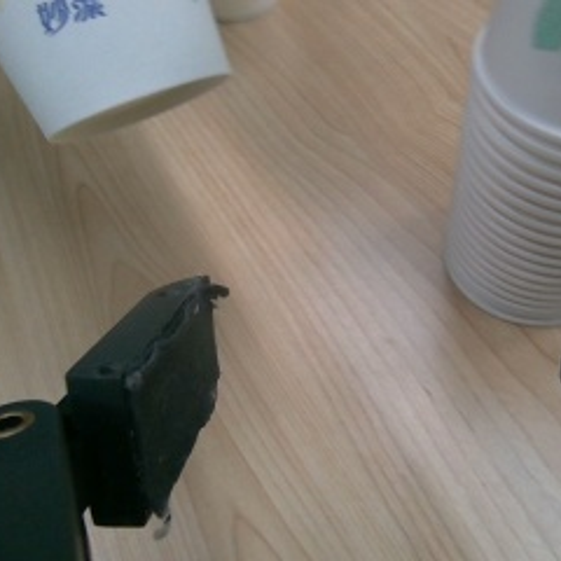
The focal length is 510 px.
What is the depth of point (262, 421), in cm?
19.0
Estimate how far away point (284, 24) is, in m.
0.325
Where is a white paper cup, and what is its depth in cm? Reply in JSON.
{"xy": [108, 61], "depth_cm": 11.6}
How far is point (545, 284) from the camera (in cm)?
17.7
